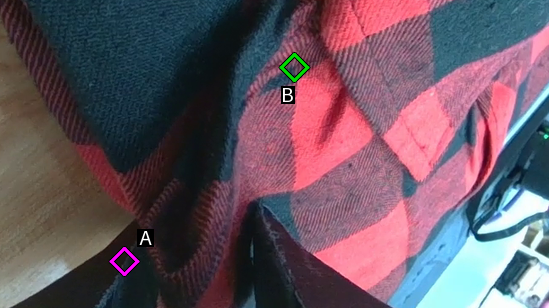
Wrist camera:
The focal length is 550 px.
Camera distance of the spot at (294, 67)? roughly 0.120 metres
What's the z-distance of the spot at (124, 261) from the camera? roughly 0.099 metres
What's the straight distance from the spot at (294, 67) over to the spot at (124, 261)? roughly 0.054 metres
